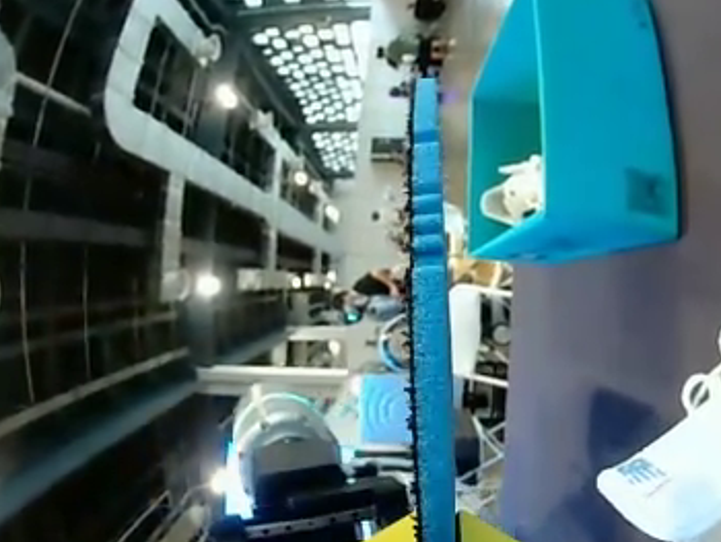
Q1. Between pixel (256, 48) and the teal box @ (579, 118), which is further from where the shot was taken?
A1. Pixel (256, 48) is the more distant one.

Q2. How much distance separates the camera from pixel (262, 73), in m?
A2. Somewhere near 7.693 metres.

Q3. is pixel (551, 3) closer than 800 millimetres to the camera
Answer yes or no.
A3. Yes

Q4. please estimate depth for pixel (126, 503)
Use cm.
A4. I'd say 467.9 centimetres.

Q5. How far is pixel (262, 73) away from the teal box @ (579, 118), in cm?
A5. Approximately 853.4 centimetres.

